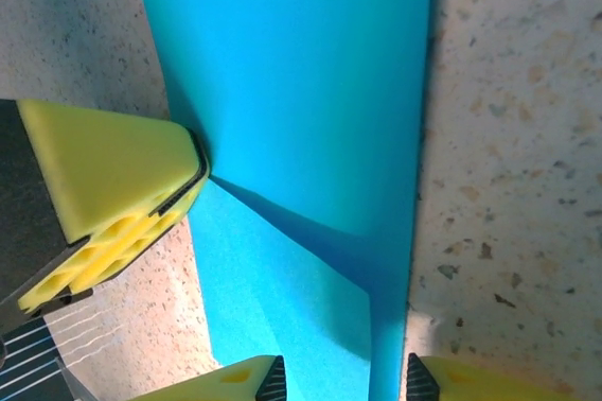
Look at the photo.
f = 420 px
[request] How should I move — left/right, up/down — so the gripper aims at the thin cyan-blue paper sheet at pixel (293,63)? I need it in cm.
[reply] Roughly 1.2 cm to the left and 6.3 cm up.
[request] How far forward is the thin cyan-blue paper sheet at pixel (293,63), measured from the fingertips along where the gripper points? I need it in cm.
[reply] The thin cyan-blue paper sheet at pixel (293,63): 2.9 cm.
